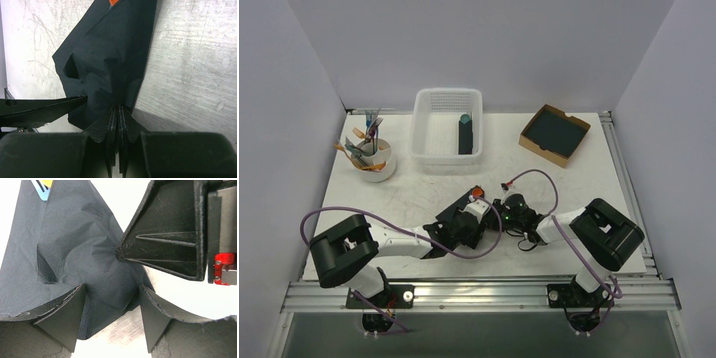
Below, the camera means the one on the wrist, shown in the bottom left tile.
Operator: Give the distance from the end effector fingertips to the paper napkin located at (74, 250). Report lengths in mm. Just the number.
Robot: 53
